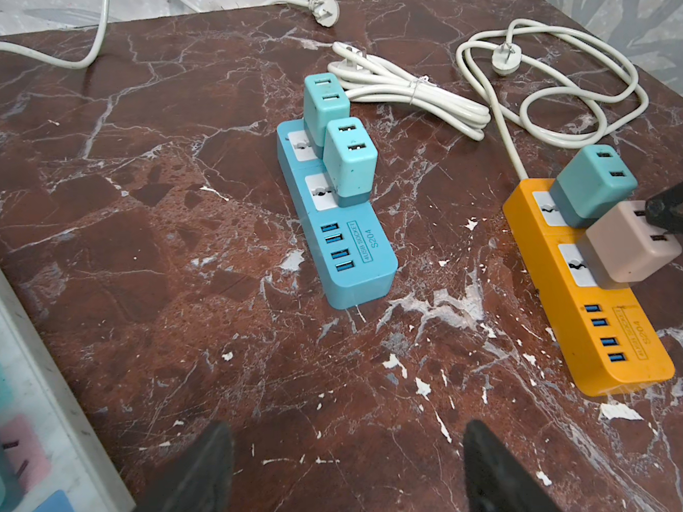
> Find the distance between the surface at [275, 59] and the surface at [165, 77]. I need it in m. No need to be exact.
About 0.12 meters
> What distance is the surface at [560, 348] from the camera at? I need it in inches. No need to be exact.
About 10 inches
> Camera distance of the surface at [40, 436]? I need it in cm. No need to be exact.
About 17 centimeters
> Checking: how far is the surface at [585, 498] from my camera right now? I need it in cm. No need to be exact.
About 21 centimeters
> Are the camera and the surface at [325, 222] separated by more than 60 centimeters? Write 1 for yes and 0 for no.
0
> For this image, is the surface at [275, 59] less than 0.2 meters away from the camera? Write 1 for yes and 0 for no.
0
